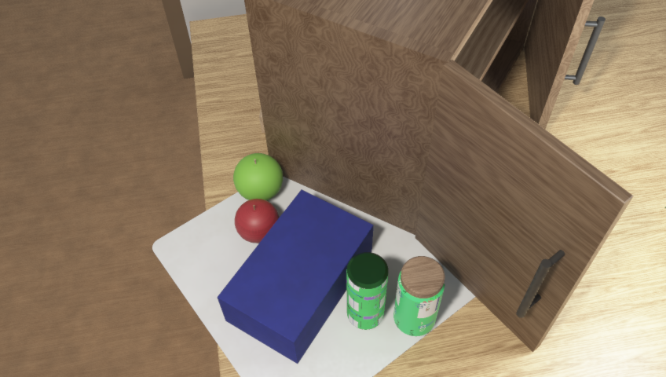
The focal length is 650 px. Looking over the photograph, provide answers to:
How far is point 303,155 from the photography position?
1.00m

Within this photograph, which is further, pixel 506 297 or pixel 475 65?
pixel 475 65

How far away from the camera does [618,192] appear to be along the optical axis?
60.3 cm

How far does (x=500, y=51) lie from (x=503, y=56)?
0.045 feet

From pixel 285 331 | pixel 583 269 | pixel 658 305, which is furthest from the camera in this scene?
pixel 658 305

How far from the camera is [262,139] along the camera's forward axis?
112.7 centimetres

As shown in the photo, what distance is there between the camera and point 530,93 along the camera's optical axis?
1156 mm

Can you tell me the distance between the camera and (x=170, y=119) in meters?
2.31

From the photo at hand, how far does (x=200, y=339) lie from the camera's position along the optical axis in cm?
182.3

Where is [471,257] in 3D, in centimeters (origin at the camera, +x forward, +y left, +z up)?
(88.7, -19.1, -9.4)

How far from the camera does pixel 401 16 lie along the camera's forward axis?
75.5 cm

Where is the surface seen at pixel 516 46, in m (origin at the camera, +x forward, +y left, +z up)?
(1.230, -0.350, 0.270)

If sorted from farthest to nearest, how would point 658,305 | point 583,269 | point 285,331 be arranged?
point 658,305 → point 285,331 → point 583,269

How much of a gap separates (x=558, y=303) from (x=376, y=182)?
309 mm

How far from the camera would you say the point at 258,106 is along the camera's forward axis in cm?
117.4

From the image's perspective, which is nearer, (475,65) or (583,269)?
(583,269)

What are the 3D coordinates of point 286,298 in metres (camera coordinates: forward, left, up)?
(0.860, 0.062, -0.146)

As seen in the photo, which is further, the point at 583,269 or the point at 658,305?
the point at 658,305

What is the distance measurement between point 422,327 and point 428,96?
12.64 inches

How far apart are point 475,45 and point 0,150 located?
1868mm

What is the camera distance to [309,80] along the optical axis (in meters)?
0.85

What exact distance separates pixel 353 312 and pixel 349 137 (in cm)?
24.1

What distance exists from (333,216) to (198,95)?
417 mm
